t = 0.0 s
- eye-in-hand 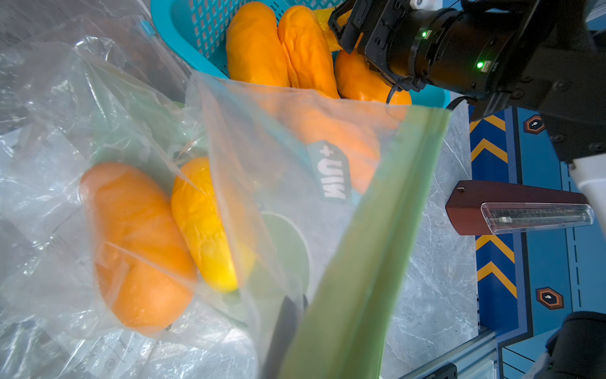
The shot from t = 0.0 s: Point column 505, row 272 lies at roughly 57 cm from the camera.
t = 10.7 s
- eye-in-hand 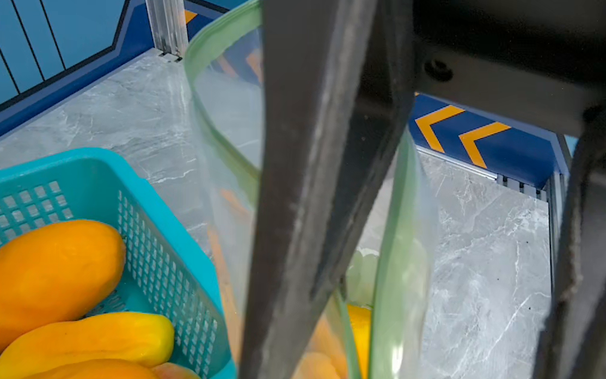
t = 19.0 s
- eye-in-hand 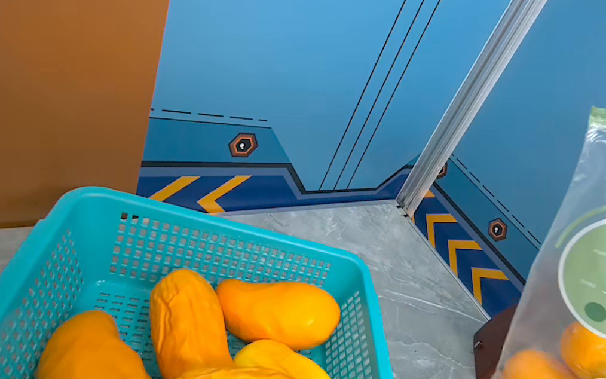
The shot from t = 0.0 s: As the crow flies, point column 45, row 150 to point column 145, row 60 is 13 cm.
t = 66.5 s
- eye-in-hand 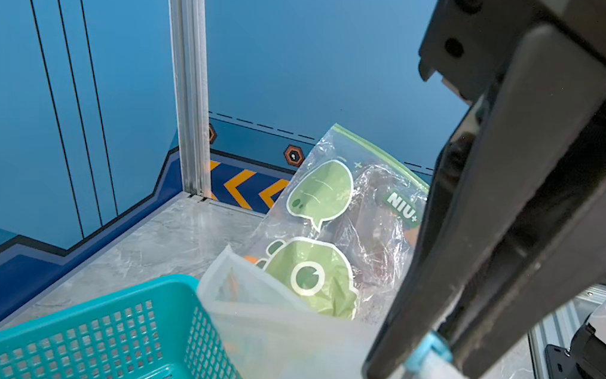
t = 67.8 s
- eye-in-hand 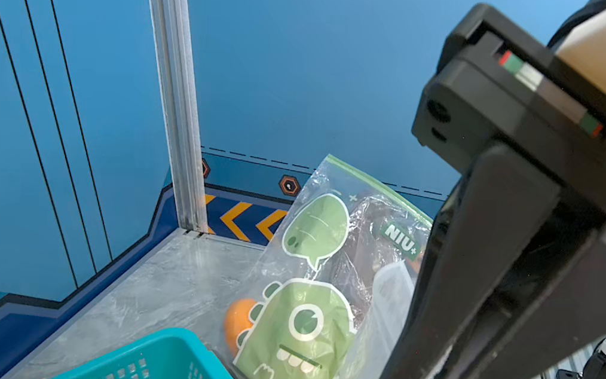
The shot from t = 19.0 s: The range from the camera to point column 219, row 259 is 53 cm.
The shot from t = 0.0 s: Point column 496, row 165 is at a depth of 60 cm.
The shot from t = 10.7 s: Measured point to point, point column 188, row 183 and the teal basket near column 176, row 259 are 22 cm apart.
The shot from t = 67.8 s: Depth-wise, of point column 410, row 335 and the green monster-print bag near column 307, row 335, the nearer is point column 410, row 335.
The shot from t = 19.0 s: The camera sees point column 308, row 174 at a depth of 77 cm.
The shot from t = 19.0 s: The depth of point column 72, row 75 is 49 cm.
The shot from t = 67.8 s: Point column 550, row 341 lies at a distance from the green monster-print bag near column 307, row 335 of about 44 cm.
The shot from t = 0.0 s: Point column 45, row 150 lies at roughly 20 cm from the camera.
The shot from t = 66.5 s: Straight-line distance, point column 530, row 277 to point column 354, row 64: 71 cm.
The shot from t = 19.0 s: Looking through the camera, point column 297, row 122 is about 67 cm away.
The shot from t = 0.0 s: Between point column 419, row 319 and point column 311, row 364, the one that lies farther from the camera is point column 419, row 319.
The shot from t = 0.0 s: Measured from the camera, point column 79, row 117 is 21 cm away.
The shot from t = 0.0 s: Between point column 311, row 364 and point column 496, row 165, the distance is 79 cm.
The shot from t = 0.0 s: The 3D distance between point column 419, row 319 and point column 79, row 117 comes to 62 cm.
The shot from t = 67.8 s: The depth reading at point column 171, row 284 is 74 cm.
